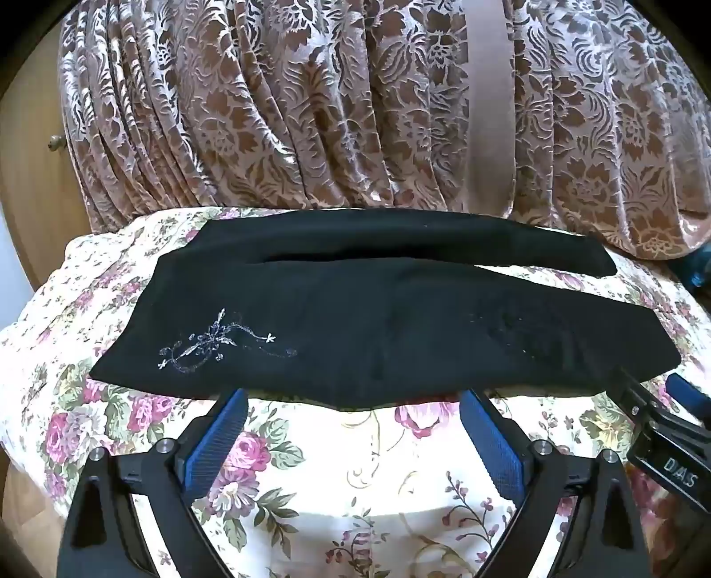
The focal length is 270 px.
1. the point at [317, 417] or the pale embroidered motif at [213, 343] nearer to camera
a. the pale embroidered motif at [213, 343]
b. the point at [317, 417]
b
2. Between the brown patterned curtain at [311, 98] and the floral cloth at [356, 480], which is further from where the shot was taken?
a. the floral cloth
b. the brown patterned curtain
b
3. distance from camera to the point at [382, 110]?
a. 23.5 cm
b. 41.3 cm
b
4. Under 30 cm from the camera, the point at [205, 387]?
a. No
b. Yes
b
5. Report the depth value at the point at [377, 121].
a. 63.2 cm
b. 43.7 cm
b
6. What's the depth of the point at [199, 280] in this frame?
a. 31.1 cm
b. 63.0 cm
a
